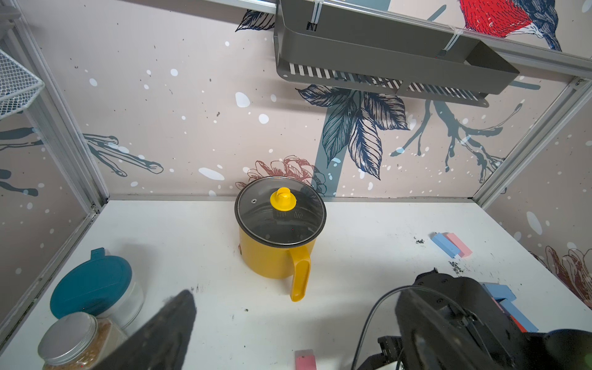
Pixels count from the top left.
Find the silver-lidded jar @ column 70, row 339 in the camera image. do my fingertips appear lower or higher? higher
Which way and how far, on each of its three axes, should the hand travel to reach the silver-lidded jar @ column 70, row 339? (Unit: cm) 23.3 to the left, then 14.7 down, then 6.0 forward
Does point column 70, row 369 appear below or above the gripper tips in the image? below
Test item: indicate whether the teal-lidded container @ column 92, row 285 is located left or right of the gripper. left
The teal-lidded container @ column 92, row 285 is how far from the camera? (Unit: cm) 28.3
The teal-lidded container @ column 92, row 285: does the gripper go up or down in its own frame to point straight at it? down
